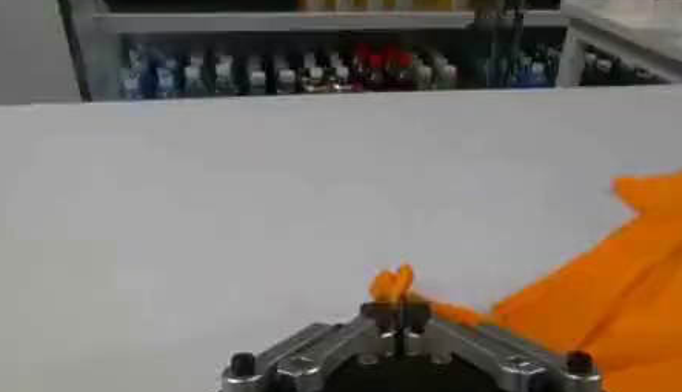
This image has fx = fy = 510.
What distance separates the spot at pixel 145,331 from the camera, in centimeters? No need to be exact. 27
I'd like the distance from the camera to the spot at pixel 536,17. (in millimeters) 1218
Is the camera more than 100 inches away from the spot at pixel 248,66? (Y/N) N
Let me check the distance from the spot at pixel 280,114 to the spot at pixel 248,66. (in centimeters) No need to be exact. 87
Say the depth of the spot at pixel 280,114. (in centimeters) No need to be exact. 51
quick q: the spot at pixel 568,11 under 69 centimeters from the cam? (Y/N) N
